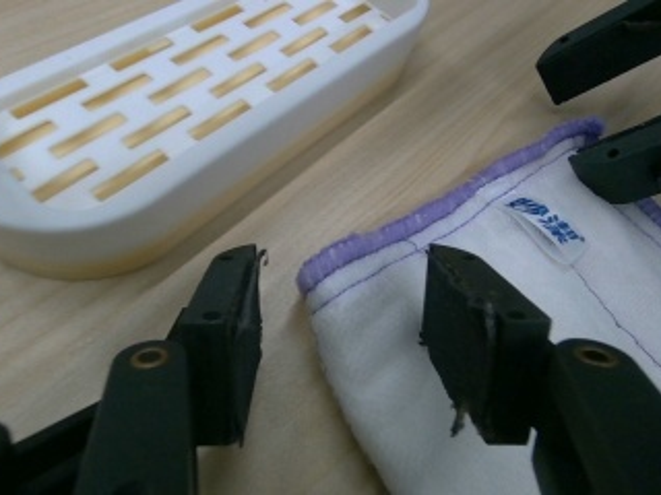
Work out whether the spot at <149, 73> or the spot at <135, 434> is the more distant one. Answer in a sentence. That would be the spot at <149, 73>.
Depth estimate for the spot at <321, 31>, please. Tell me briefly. Close to 16.0 cm.
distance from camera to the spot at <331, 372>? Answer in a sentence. I'd say 10.3 cm.
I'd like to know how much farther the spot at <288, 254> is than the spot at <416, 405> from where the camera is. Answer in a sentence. The spot at <288, 254> is farther by 3.7 cm.
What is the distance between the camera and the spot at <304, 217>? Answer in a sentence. The depth is 13.5 cm.
